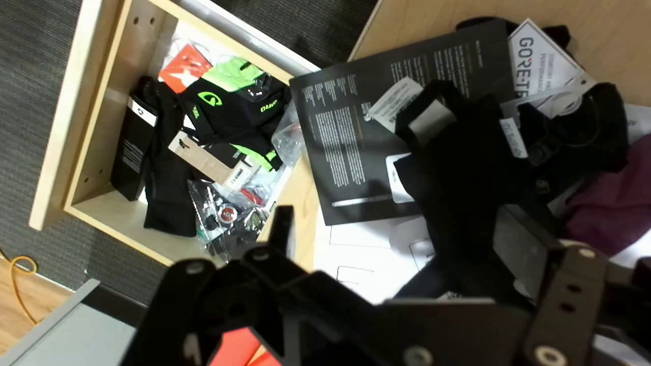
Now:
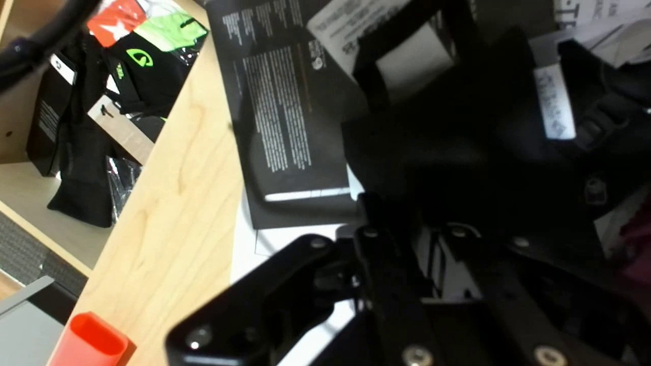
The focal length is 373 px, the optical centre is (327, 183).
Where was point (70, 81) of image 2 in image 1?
[152, 124]
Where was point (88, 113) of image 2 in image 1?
[168, 147]
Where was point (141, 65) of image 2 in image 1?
[212, 105]
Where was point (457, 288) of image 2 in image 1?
on the gripper
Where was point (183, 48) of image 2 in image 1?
[247, 88]
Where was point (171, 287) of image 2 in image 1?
hidden
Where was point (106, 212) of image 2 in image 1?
[191, 224]
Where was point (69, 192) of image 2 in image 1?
[158, 212]
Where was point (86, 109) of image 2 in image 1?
[165, 143]
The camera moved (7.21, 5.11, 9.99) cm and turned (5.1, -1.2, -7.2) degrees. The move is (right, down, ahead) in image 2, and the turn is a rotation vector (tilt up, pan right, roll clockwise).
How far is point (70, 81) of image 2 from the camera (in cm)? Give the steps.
Same point in image 1: (152, 124)
Lens distortion: small
With the camera's turn undone = (152, 124) rotated by (-5.1, 1.2, 7.2) degrees = (170, 138)
Parallax in x = 170 - 70 = 100 px
Pixels from centre = 170 - 327 = -157 px
Depth = (focal length * move right - pixels from centre * move ahead) / parallax = (373 * 7.21 - (-157) * 9.99) / 100 = (2689.33 - (-1568.43)) / 100 = 4257.76 / 100 = 42.6 cm
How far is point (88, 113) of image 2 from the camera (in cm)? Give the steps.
Same point in image 1: (168, 147)
Lens distortion: small
With the camera's turn undone = (168, 147) rotated by (-5.1, 1.2, 7.2) degrees = (182, 162)
Parallax in x = 182 - 88 = 94 px
Pixels from centre = 182 - 327 = -145 px
Depth = (focal length * move right - pixels from centre * move ahead) / parallax = (373 * 7.21 - (-145) * 9.99) / 94 = (2689.33 - (-1448.55)) / 94 = 4137.88 / 94 = 44.0 cm
